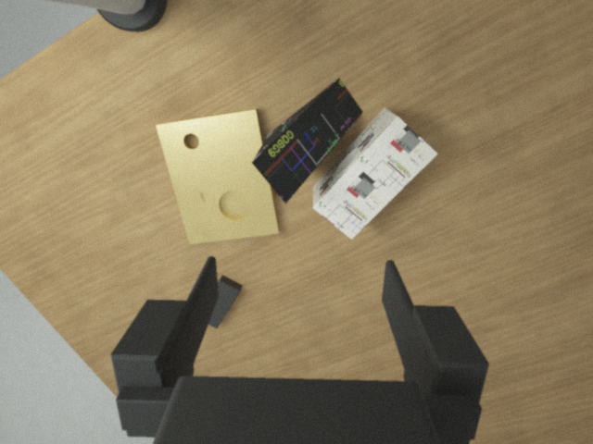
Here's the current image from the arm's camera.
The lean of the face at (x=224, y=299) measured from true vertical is 90 degrees.
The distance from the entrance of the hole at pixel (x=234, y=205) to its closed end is 0.4 inches.
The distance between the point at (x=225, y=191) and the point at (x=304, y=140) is 6.6 inches.
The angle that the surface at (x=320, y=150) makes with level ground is 54 degrees.
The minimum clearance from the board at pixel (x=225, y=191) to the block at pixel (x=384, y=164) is 2.3 inches.
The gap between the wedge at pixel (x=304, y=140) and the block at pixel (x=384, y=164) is 0.7 inches.
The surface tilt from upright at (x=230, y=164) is 90 degrees.
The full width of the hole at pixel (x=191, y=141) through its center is 0.9 inches.
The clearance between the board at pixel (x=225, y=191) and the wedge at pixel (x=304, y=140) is 0.3 inches.
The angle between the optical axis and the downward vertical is 23 degrees.
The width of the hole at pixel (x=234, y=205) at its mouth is 1.8 inches.
